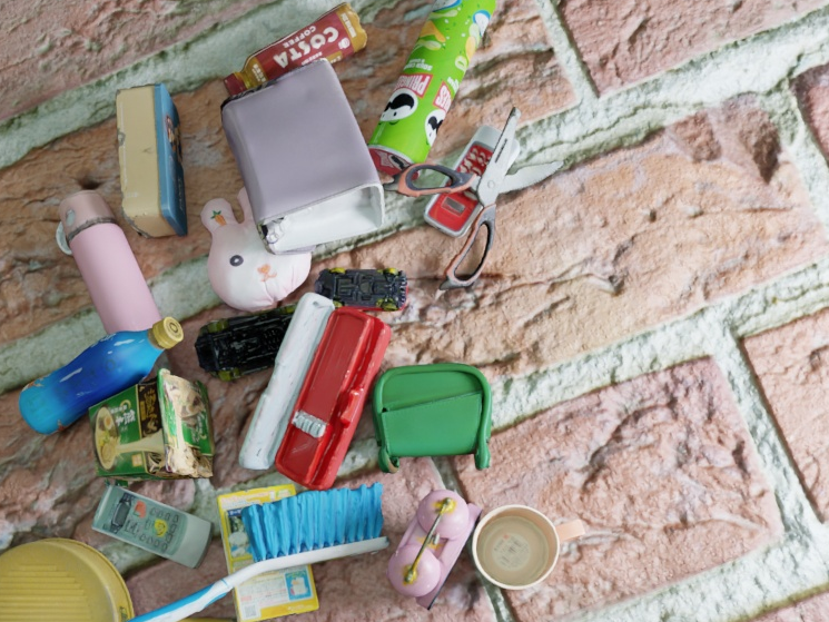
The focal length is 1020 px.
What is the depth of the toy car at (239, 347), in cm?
115.8
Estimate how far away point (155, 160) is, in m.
1.172
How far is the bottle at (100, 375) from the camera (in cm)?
113.0
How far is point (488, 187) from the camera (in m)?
1.144
